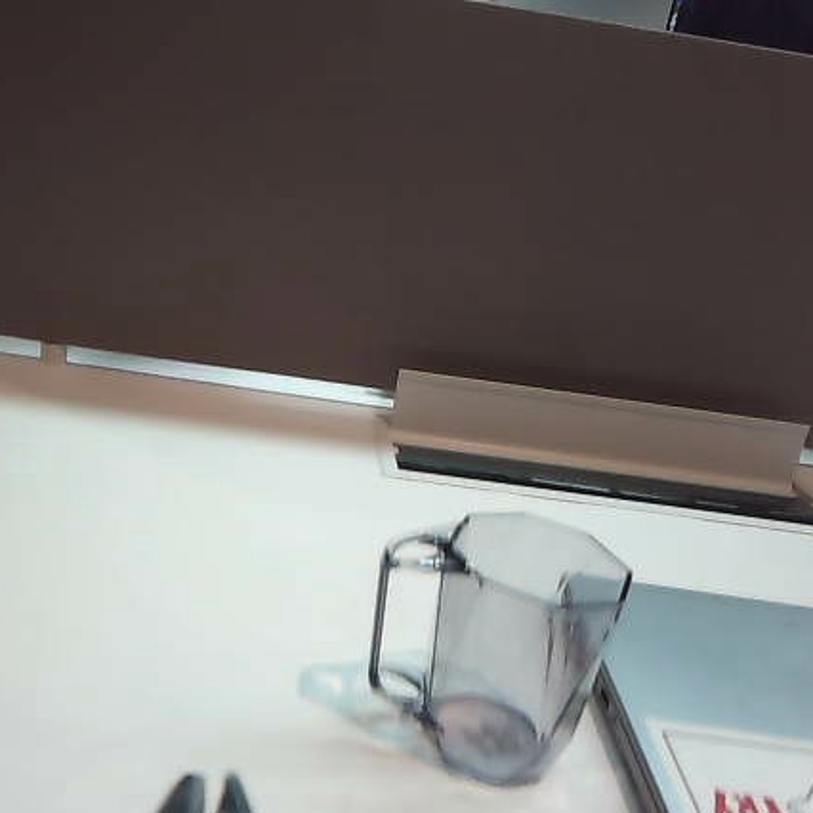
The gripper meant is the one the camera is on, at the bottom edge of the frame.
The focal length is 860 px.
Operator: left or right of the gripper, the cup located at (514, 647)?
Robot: Right.
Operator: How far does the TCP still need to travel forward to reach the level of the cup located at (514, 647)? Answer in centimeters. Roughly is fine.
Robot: 22cm.
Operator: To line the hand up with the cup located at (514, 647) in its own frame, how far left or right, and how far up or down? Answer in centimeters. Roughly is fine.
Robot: Right 10cm, down 17cm.
